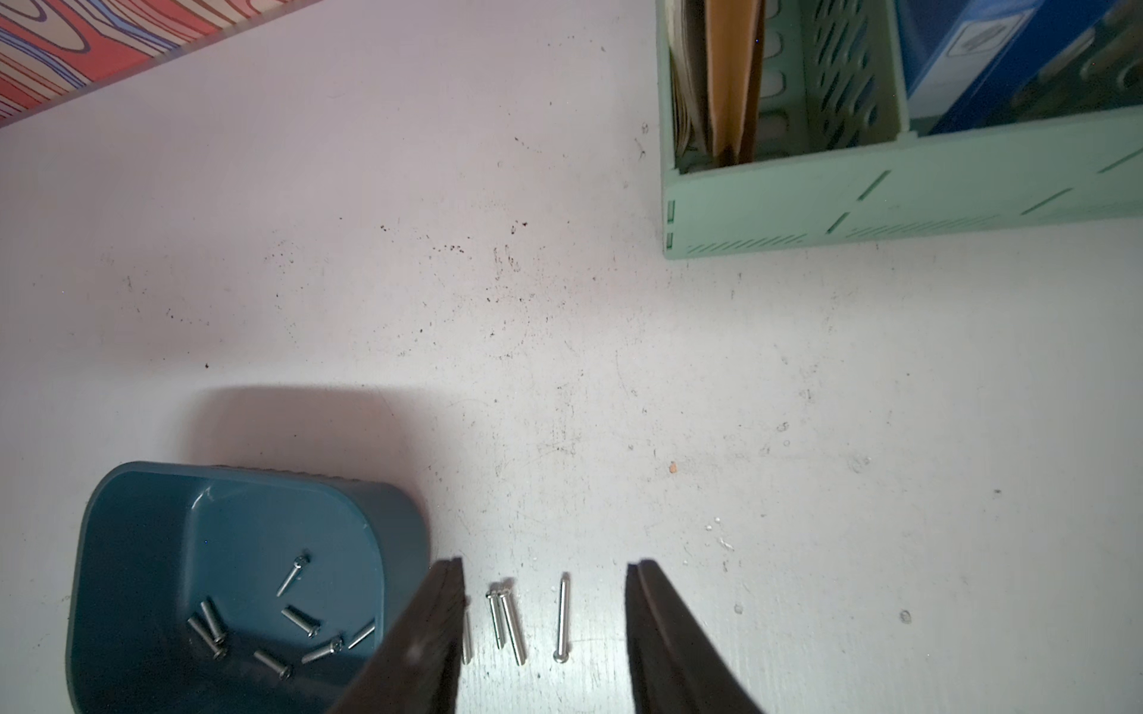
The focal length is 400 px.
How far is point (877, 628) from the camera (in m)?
0.208
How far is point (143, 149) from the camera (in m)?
0.396
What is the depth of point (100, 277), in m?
0.390
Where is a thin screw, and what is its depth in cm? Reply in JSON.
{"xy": [303, 559], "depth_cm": 29.3}
